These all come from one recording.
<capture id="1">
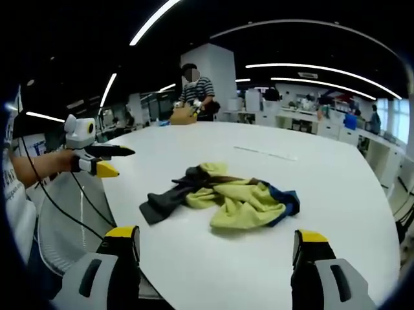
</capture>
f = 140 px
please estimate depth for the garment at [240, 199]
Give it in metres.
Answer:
Estimated at 0.27 m.
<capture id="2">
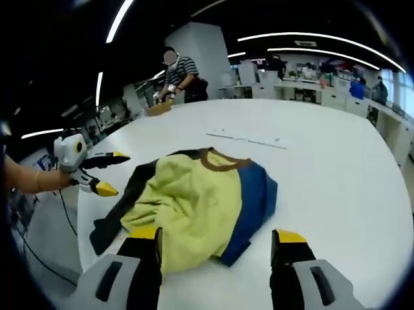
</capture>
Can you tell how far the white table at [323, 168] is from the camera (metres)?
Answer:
It's 0.24 m away.
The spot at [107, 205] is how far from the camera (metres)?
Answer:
Around 0.29 m.
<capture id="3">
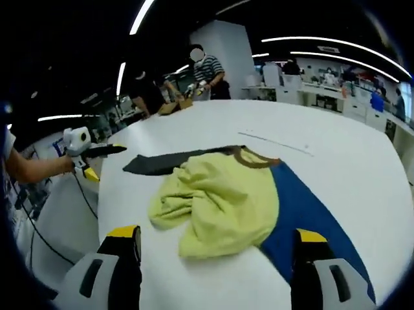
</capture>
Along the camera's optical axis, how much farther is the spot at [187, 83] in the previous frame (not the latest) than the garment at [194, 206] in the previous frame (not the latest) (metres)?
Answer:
Around 1.06 m, I think.
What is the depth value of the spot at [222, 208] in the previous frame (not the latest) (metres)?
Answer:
Somewhere near 0.22 m.
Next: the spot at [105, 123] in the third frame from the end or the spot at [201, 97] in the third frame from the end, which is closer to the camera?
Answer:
The spot at [201, 97] in the third frame from the end is nearer.
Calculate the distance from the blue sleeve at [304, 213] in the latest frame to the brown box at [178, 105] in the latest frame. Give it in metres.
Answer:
About 1.36 m apart.
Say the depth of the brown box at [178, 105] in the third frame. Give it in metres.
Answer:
The camera is 1.24 m from the brown box at [178, 105] in the third frame.
